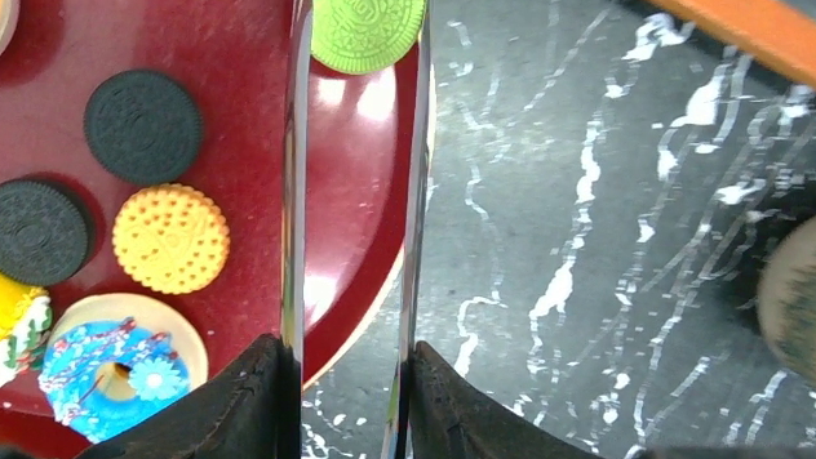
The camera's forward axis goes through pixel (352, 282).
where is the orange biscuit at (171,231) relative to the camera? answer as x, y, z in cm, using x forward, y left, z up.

23.6, 7.7, 2.2

